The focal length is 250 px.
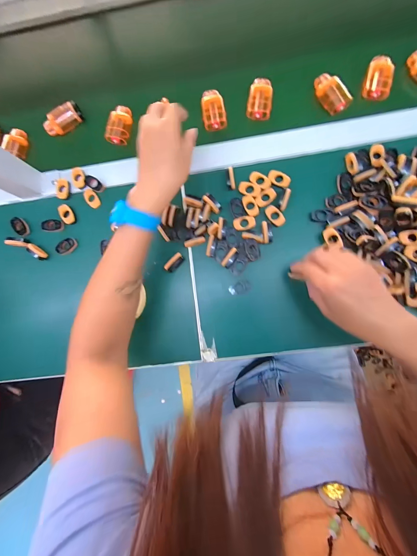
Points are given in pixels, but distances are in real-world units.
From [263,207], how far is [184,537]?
0.362 meters

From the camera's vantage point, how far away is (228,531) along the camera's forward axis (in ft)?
0.544

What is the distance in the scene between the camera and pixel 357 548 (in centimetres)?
16.2

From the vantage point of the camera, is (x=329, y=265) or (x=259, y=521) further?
(x=329, y=265)

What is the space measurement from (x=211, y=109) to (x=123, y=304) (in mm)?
340

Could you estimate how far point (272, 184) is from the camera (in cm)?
37.8

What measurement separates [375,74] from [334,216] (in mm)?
229

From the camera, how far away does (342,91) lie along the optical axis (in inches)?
14.86

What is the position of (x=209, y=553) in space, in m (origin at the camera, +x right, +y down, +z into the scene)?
(0.001, 0.168, 0.152)

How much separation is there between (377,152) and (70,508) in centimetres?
52.7

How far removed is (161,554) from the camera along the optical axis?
0.477ft

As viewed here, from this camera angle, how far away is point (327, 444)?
229 mm

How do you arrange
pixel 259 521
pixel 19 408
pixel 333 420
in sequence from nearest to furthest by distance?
pixel 259 521
pixel 333 420
pixel 19 408

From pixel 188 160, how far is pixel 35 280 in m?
0.373

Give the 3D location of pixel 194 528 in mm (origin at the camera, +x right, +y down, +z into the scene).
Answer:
(-9, 165, 163)

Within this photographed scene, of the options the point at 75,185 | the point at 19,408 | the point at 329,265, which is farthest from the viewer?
the point at 19,408

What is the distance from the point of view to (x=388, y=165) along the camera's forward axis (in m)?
0.346

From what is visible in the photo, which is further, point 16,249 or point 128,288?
point 16,249

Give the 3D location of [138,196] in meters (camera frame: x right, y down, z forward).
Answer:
(-0.083, -0.097, 0.293)

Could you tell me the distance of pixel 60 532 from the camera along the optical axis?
163 mm

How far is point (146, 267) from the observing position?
38.9cm

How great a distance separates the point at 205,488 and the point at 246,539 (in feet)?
0.132

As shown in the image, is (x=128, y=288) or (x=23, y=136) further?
(x=23, y=136)
